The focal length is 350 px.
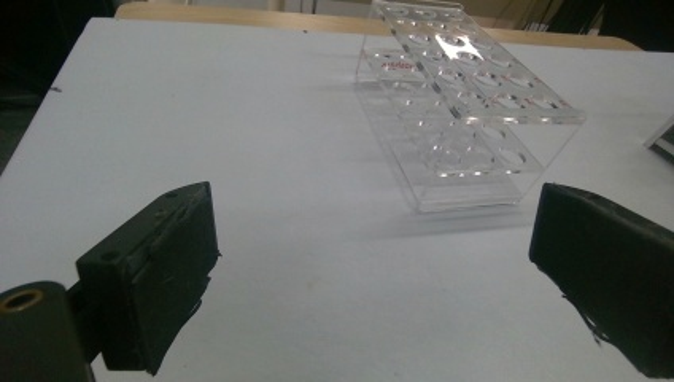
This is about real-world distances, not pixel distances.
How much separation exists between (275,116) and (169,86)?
8.7 centimetres

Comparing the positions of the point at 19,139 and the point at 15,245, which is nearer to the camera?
the point at 15,245

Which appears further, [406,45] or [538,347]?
[406,45]

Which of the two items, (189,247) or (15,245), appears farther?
(15,245)

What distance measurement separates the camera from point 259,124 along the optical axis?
0.250 metres

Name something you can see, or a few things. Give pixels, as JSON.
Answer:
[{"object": "clear plastic rack", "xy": [468, 104]}]

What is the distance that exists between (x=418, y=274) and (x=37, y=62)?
53.86 inches

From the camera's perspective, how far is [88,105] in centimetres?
23.6

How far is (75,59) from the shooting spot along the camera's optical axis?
271mm

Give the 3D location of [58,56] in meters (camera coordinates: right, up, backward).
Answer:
(-0.856, 0.413, -1.050)

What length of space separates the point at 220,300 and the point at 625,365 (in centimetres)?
20.0

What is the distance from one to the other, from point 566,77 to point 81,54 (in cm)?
49.5

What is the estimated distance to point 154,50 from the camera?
0.299 meters

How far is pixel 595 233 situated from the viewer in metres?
0.075

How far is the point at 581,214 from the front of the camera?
0.258ft

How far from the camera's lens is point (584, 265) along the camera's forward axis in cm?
7.8

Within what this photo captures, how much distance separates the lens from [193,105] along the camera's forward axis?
0.831 feet

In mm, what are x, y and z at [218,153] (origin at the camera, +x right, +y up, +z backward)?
(-77, 24, -224)
